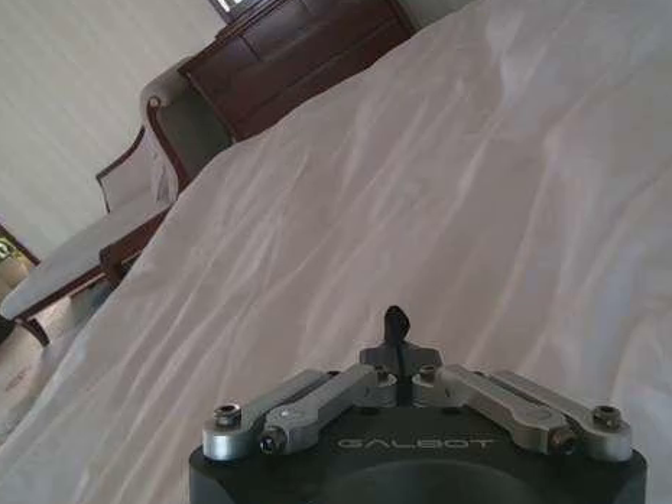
How far is point (49, 364) away from point (132, 426)?
a) 317 centimeters b) 217 centimeters
Answer:
a
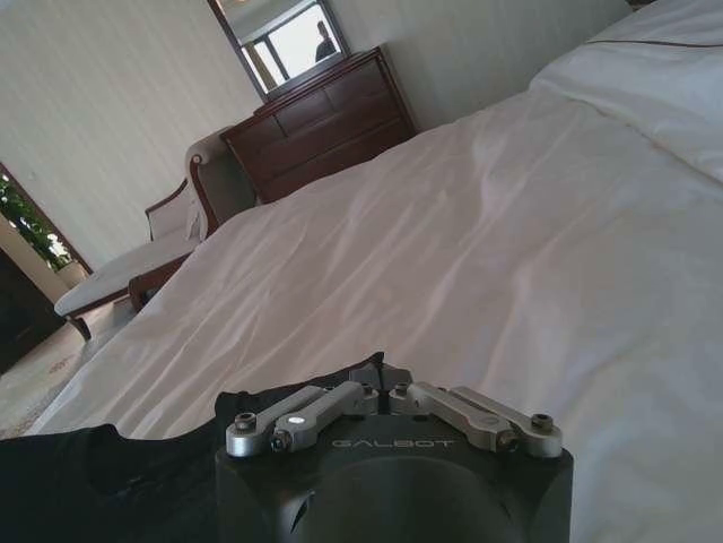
How far is point (545, 284) away from point (446, 328)?
a) 31 centimeters b) 11 centimeters c) 18 centimeters
Answer:
b
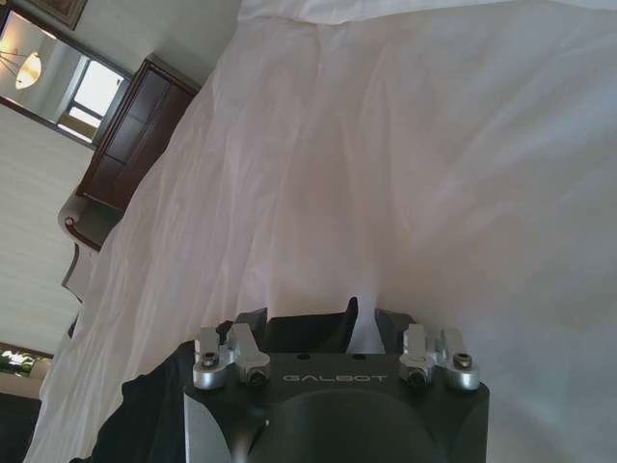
How far is point (71, 282) away from point (14, 190)?
a) 96 centimeters b) 61 centimeters
Answer:
a
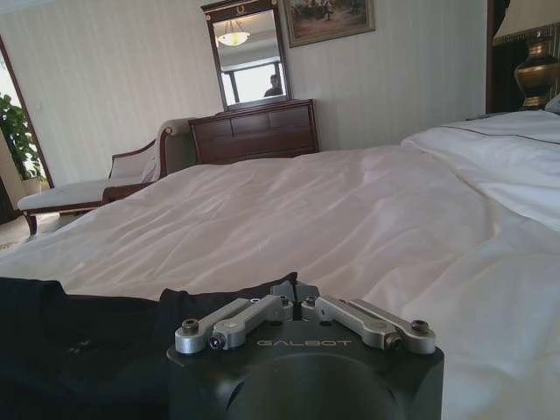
How far is point (500, 69) away from point (408, 69)?
a) 24 centimeters b) 35 centimeters c) 52 centimeters d) 76 centimeters
Answer:
d
